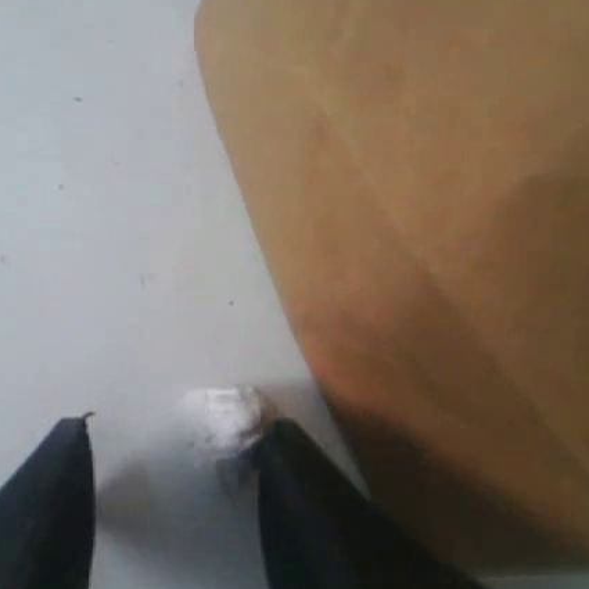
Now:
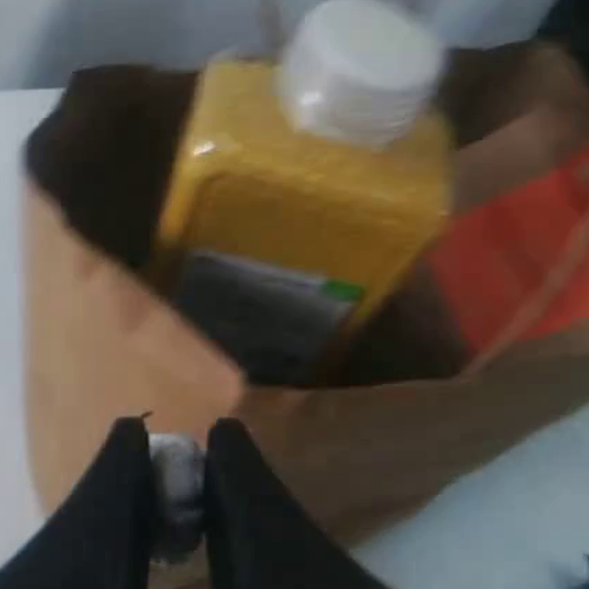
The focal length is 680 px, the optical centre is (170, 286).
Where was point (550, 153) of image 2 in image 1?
out of view
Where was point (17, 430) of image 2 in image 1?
[143, 35]
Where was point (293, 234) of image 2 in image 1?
out of view
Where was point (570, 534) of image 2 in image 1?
out of view
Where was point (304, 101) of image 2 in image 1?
out of view
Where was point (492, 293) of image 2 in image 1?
out of view
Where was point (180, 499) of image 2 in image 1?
moved
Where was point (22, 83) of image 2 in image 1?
out of view
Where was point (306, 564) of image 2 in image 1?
on the gripper
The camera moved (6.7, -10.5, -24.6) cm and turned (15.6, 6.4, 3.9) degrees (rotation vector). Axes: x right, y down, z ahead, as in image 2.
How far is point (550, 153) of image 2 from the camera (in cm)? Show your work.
In image 1: out of view, so can't triangulate
Depth by eye ~ 30.5 cm
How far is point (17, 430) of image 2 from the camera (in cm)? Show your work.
In image 1: (143, 35)
Lens distortion: small
With the camera's turn undone = (143, 35) rotated by (-15.6, -6.4, -3.9) degrees = (60, 234)
Parallax in y = 234 - 430 = -196 px
Pixels from centre = 234 - 286 = -52 px
Depth = (focal length * move down - pixels from centre * move ahead) / parallax = (680 * (-10.5) - (-52) * (-24.6)) / (-196) = (-7140 - 1279.2) / (-196) = -8419.2 / (-196) = 43.0 cm
